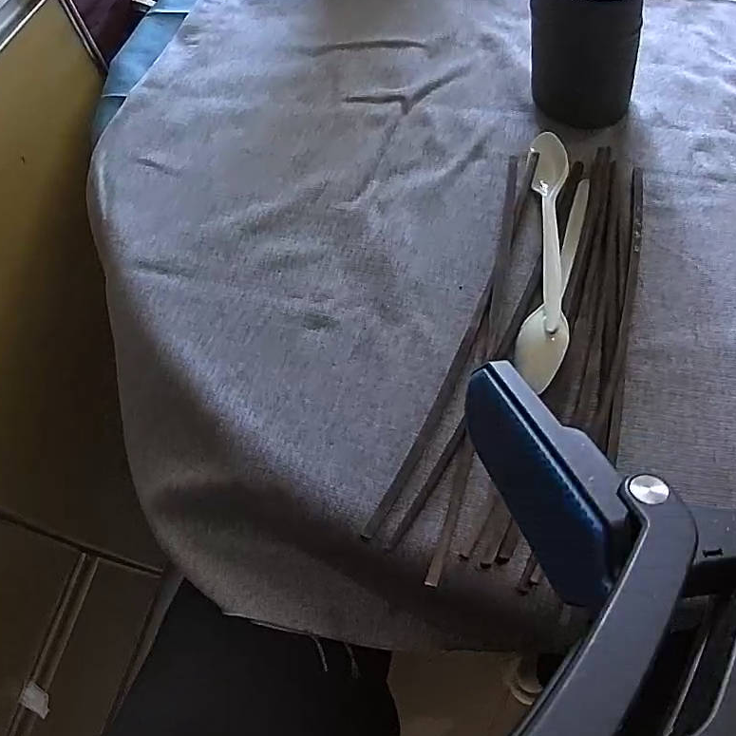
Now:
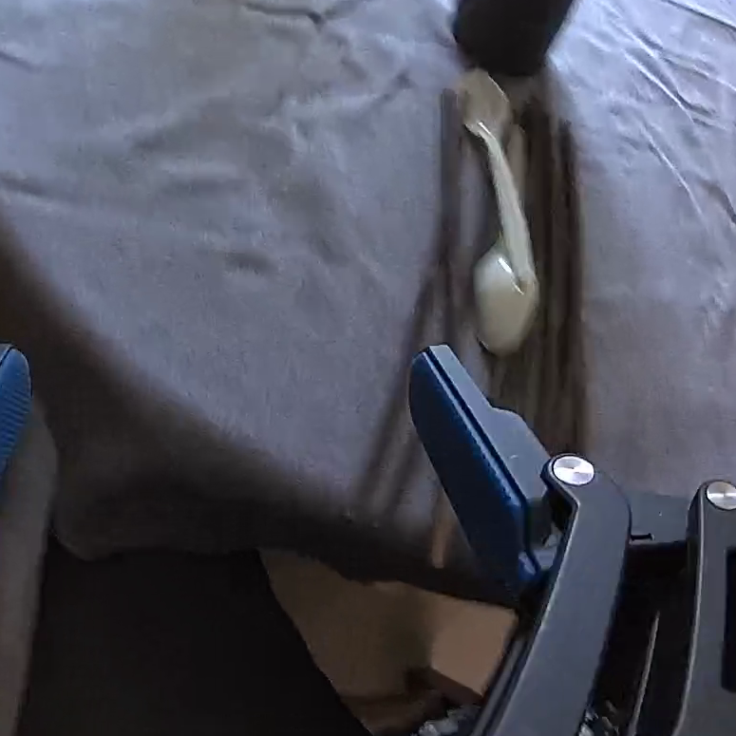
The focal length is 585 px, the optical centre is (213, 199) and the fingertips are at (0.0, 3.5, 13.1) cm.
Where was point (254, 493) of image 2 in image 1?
[297, 512]
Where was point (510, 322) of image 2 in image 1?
[542, 369]
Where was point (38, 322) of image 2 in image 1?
[154, 370]
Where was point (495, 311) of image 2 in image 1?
[528, 359]
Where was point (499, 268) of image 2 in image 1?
[536, 319]
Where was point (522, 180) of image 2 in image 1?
[577, 234]
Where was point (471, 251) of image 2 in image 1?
[518, 306]
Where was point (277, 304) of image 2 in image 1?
[337, 356]
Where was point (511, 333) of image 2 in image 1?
[541, 379]
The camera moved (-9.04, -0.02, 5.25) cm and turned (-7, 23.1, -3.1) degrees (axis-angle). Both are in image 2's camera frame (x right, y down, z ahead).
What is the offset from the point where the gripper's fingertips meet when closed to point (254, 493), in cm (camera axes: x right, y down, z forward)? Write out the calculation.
In image 1: (297, 512)
Lens distortion: significant, but it mostly cancels in the depth
Corrected for the turn = (297, 512) rotated by (7, -23.1, 3.1) degrees = (44, 430)
Parallax in x = 44 - 254 = -210 px
Pixels from centre = 44 - 213 = -169 px
Depth = (focal length * move right - pixels from centre * move ahead) / parallax = (585 * (-9.04) - (-169) * 5.25) / (-210) = (-5288.4 - (-887.25)) / (-210) = -4401.15 / (-210) = 21.0 cm
Right of the camera: about 1.6 cm
Down from the camera: about 11.6 cm
Offset = (right, down, depth) - fingertips = (1.6, 11.6, 21.0) - (0.0, 3.5, 13.1) = (1.6, 8.1, 7.9) cm
Would the fingertips close on that exact spot? no
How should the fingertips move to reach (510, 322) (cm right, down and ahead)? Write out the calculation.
In image 1: (542, 369)
Lens distortion: significant, but it mostly cancels in the depth
Corrected for the turn = (542, 369) rotated by (7, -23.1, 3.1) degrees = (266, 287)
Parallax in x = 266 - 510 = -244 px
Pixels from centre = 266 - 213 = 53 px
Depth = (focal length * move right - pixels from centre * move ahead) / parallax = (585 * (-9.04) - 53 * 5.25) / (-244) = (-5288.4 - 278.25) / (-244) = -5566.65 / (-244) = 22.8 cm
Right of the camera: about 13.0 cm
Down from the camera: about 5.4 cm
Offset = (right, down, depth) - fingertips = (13.0, 5.4, 22.8) - (0.0, 3.5, 13.1) = (13.0, 1.9, 9.7) cm
Would the fingertips close on that exact spot? no
